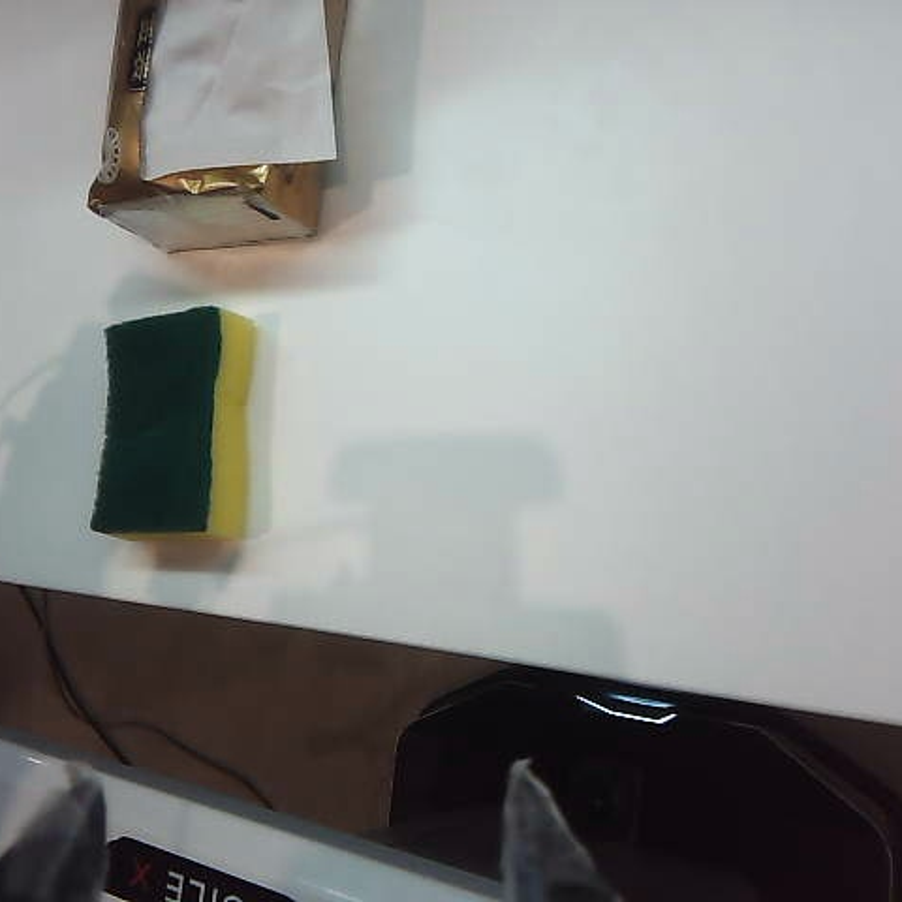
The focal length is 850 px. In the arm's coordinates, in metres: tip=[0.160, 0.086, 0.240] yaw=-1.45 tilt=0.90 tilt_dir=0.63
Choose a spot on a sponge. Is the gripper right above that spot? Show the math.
Sponge: pixel (173, 425)
Where the gripper would land: (723, 688)
Gap right in the picture: about -0.223 m
Gap up in the picture: about 0.103 m
Picture right, in the arm's axes = (cos(yaw), sin(yaw)) = (cos(-1.45), sin(-1.45)) = (0.121, -0.993)
Picture up, in the arm's axes = (-sin(yaw), cos(yaw)) = (0.993, 0.121)
Move = gap right * picture right + gap up * picture up = -0.223 * (0.121, -0.993) + 0.103 * (0.993, 0.121) = (0.075, 0.234) m
Goal = tip + move = (0.160, 0.086) + (0.075, 0.234) = (0.235, 0.320) m
Distance to move = sqrt(0.075^2 + 0.234^2) = 0.246 m
Lined up (within 0.02 m)? 0.246 >= 0.02, so no
